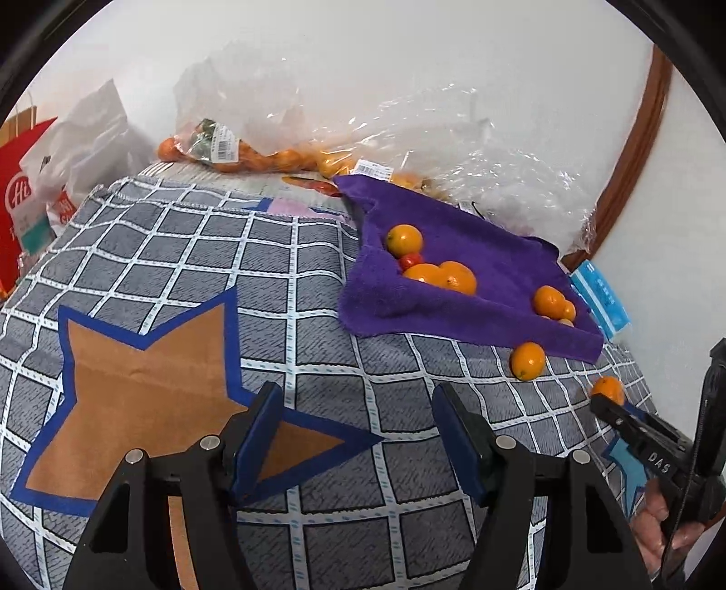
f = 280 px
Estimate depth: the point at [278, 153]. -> About 32.1 centimetres.
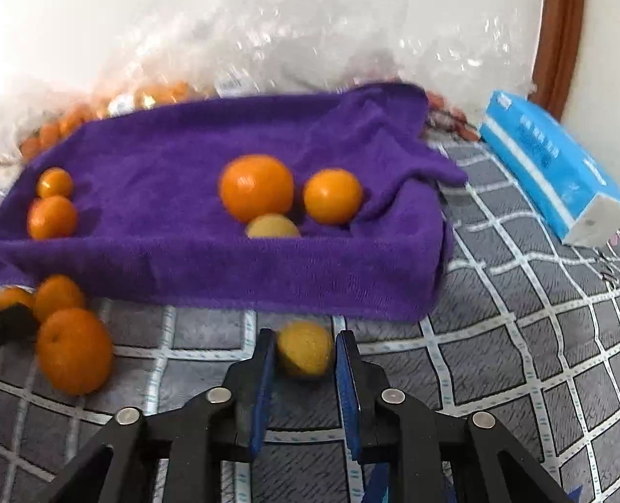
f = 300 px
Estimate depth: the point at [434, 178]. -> About 16.5 centimetres.
